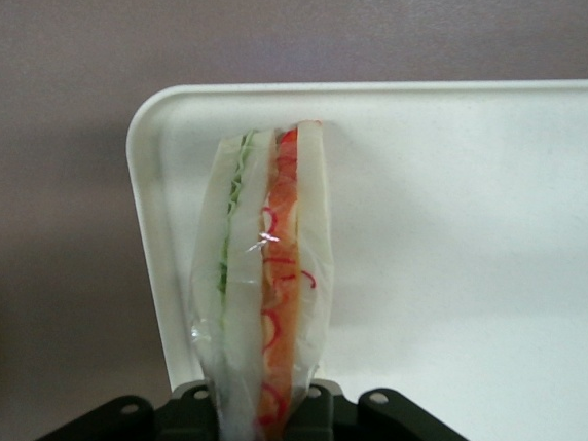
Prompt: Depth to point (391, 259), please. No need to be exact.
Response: The camera is 22 cm from point (391, 259).

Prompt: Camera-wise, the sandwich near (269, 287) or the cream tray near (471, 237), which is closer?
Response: Pretty sure it's the sandwich.

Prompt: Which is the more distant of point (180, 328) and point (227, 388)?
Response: I'd go with point (180, 328).

